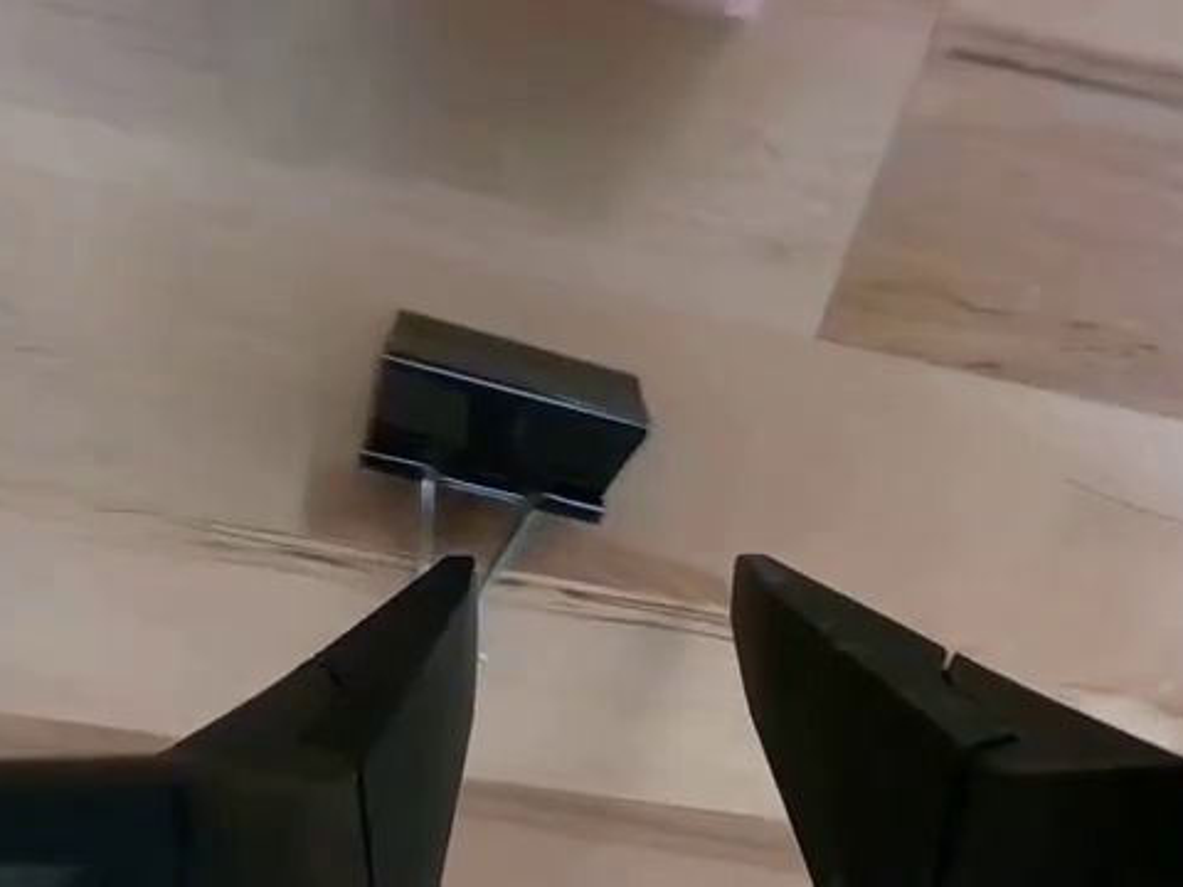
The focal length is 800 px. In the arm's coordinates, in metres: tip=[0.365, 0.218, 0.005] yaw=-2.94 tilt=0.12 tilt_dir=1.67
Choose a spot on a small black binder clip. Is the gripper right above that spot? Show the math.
Small black binder clip: at (506, 415)
Going straight down, the gripper lands at: (613, 532)
Offset right in the picture ~ -0.016 m
Offset up in the picture ~ 0.023 m
Picture right, in the arm's axes = (cos(yaw), sin(yaw)) = (cos(-2.94), sin(-2.94)) = (-0.980, -0.200)
Picture up, in the arm's axes = (-sin(yaw), cos(yaw)) = (0.200, -0.980)
Move = offset right * picture right + offset up * picture up = -0.016 * (-0.980, -0.200) + 0.023 * (0.200, -0.980) = (0.020, -0.019) m
Goal = tip + move = (0.365, 0.218) + (0.020, -0.019) = (0.385, 0.199) m
Distance to move = sqrt(0.020**2 + (-0.019)**2) = 0.028 m
Lined up (within 0.02 m)? 0.028 >= 0.02, so no
